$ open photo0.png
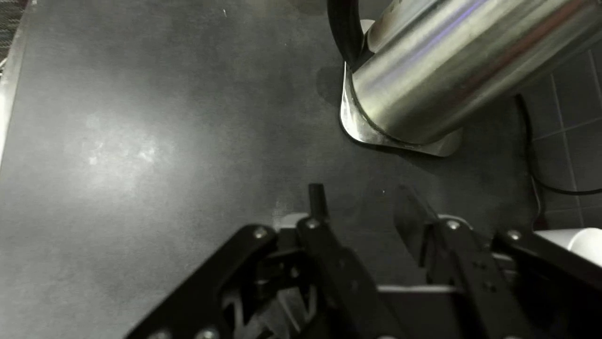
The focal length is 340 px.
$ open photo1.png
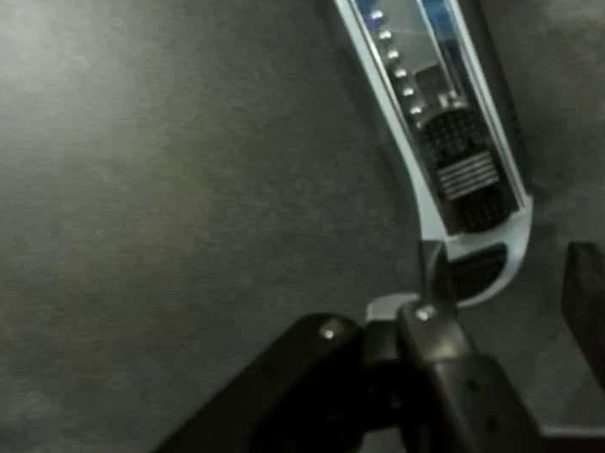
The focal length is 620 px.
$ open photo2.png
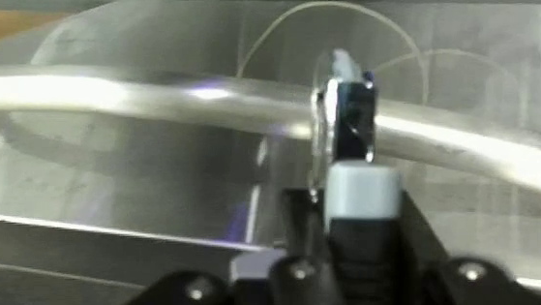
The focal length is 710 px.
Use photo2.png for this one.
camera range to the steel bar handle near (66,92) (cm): 34.1
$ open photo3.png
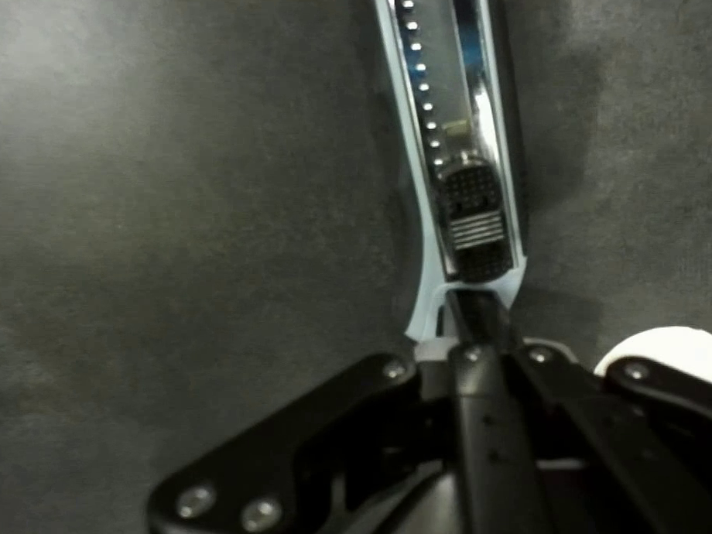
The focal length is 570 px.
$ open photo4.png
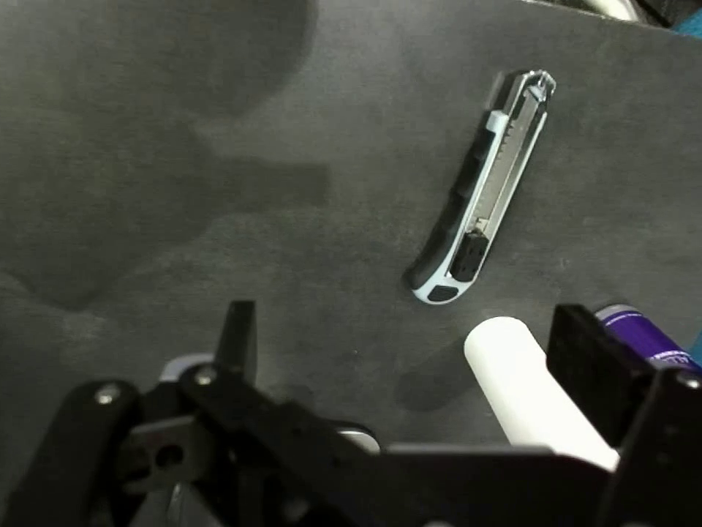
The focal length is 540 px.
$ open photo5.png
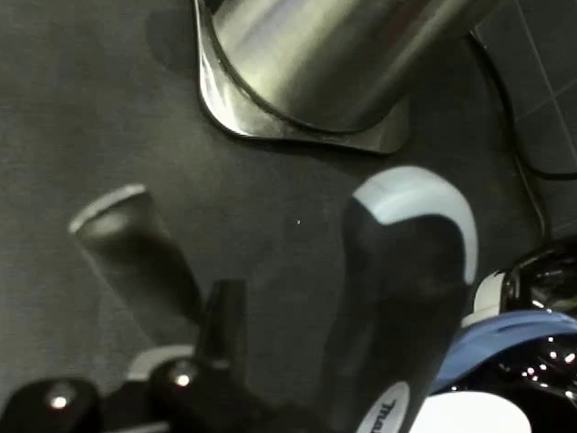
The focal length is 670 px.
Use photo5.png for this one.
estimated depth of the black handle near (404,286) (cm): 16.9
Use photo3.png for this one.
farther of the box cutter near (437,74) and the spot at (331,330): spot at (331,330)
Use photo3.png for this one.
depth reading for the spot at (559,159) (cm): 17.1
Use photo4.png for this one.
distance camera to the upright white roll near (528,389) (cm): 36.6
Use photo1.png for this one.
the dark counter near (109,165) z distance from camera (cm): 19.0
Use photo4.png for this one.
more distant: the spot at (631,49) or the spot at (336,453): spot at (631,49)
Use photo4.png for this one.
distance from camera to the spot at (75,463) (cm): 8.3
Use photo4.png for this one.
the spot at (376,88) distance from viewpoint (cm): 32.0
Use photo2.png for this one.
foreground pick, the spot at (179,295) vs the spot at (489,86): spot at (179,295)
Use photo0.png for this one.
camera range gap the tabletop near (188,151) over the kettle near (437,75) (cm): 5.7
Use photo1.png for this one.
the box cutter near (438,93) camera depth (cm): 15.4
